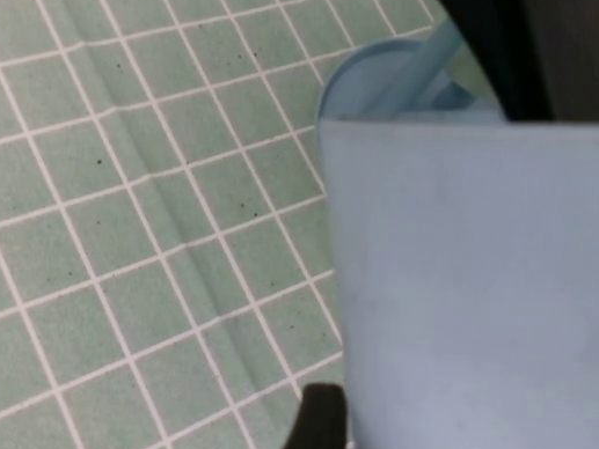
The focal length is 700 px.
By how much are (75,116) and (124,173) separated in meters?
0.045

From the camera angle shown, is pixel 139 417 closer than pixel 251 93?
Yes

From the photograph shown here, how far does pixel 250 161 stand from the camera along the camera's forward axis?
0.444 m

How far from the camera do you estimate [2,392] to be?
1.123ft

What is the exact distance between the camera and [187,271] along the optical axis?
1.310ft

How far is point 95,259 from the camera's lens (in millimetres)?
384

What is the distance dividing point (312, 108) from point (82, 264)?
189 mm

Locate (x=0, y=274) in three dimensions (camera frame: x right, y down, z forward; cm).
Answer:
(-15.7, 2.7, 36.5)

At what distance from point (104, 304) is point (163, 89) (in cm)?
14.7

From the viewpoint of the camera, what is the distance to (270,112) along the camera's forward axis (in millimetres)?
464

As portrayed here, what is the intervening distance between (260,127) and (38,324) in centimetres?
18.6

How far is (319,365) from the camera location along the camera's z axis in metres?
0.409

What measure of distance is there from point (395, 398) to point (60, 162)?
352 millimetres

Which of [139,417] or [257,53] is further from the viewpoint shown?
[257,53]

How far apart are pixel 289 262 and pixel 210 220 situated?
0.054 metres

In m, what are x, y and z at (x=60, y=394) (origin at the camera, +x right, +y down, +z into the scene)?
(-0.121, 0.086, 0.351)

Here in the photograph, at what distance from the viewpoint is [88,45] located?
436 mm

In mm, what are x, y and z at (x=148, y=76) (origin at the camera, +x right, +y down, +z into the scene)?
(-95, -93, 442)

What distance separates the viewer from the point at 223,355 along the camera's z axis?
387 mm

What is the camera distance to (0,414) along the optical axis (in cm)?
33.8

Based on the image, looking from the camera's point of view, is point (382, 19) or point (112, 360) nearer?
point (112, 360)
